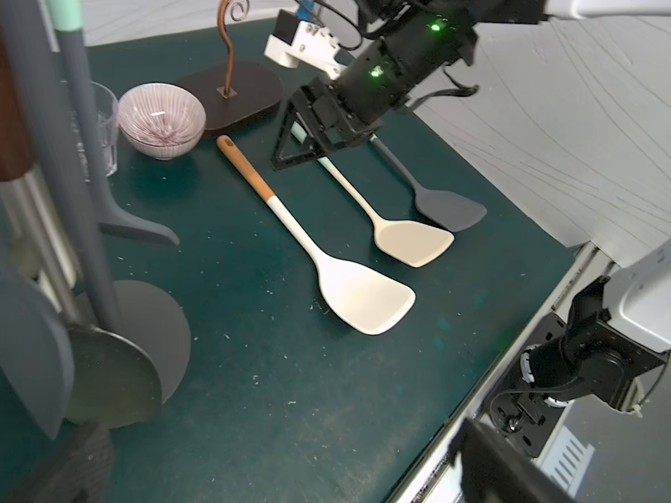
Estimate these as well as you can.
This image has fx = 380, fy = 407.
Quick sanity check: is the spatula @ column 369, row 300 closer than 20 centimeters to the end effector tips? No.
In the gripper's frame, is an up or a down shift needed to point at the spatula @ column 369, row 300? Down.
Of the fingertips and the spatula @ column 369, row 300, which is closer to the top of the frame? The spatula @ column 369, row 300.
